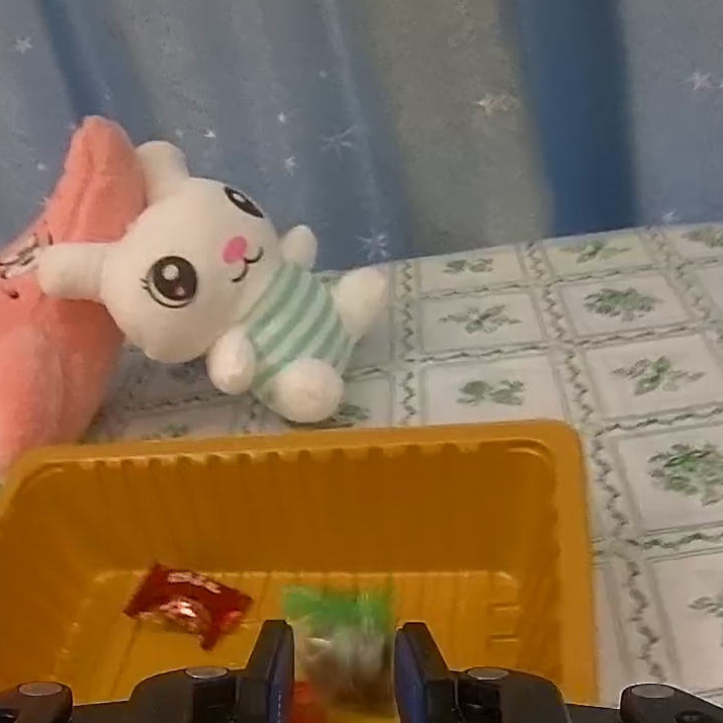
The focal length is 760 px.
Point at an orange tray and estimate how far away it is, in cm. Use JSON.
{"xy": [567, 527], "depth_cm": 25.7}
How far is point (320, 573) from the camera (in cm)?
35.0
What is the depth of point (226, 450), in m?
0.328
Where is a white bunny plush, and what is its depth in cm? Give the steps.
Location: (224, 305)
Opposite edges: (161, 363), (257, 204)
Span in pixels = √((257 − 161)² + (363 − 204)²) = 186 px
Physical span ≈ 10.8 cm
Distance from the camera = focal length × physical span / span in pixels = 760 × 10.8 / 186 = 44.1 cm
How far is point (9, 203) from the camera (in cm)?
77.6
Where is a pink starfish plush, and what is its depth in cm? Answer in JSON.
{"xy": [22, 365], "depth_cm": 38.0}
